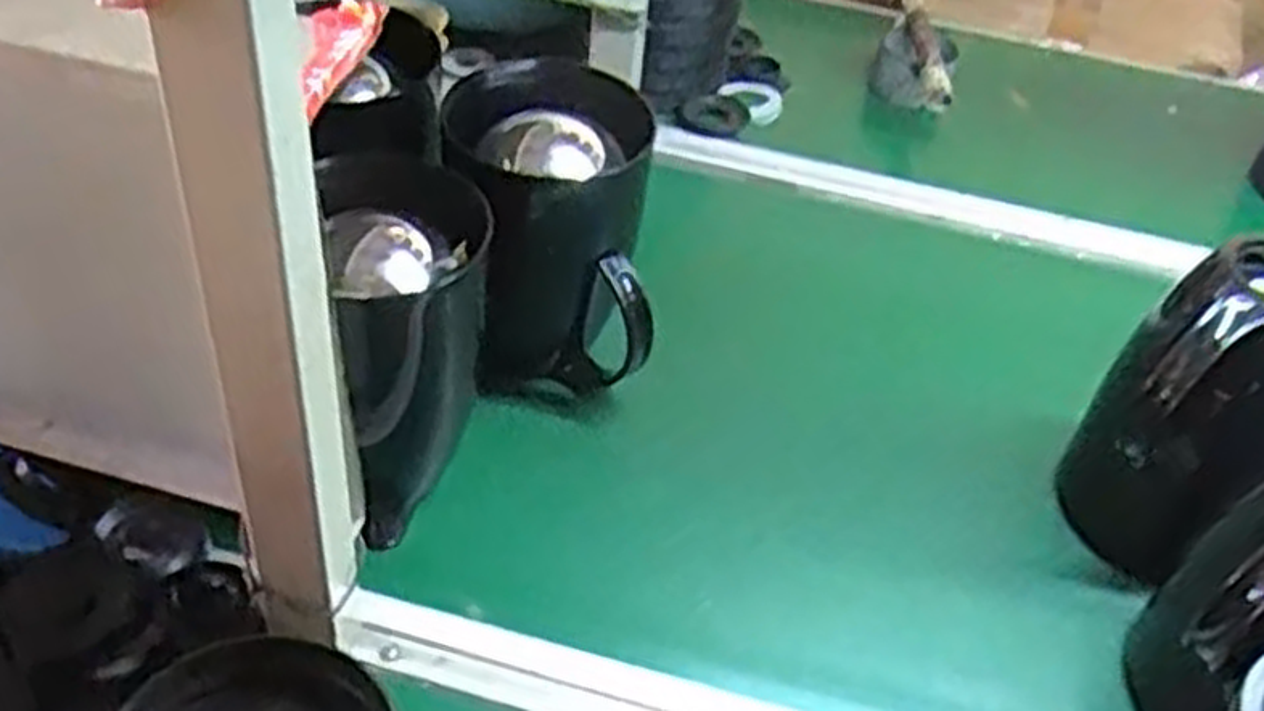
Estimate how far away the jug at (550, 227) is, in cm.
77.7
